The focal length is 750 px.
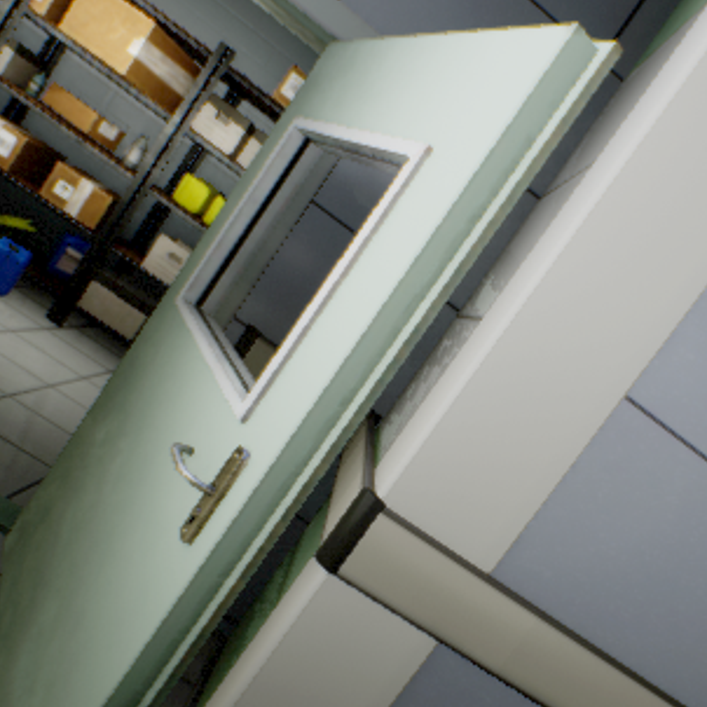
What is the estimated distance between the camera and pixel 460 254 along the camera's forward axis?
4.56 ft

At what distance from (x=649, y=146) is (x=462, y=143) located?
14.4 inches

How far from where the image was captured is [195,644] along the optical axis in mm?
1434

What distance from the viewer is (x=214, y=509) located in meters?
1.50

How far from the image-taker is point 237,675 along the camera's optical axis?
1683 mm

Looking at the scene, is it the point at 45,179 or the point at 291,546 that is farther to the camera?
the point at 45,179

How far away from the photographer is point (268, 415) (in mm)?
1536

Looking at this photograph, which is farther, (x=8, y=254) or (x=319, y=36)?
(x=8, y=254)

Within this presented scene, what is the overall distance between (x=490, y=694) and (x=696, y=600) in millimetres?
515

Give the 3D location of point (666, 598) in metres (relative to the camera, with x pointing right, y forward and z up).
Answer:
(0.70, 1.54, -0.55)

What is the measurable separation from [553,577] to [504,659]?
0.68 ft

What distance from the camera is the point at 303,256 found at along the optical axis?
2782 millimetres

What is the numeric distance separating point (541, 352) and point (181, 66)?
509cm

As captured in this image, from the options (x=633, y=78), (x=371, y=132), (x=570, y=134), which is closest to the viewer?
(x=371, y=132)

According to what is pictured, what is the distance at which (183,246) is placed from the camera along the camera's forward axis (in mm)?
6196

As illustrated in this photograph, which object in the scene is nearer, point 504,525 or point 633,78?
point 504,525

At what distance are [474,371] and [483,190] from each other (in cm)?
34

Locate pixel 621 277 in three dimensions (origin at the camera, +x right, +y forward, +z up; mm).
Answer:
(540, 1478, 146)

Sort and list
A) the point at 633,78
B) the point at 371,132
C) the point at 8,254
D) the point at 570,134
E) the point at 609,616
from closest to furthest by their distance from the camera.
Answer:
the point at 609,616 → the point at 371,132 → the point at 633,78 → the point at 570,134 → the point at 8,254

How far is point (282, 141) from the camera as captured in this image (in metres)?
2.45

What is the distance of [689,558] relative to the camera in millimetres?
1533

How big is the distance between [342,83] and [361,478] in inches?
46.9

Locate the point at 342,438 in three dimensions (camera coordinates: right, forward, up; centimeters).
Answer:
(-1, 140, -17)
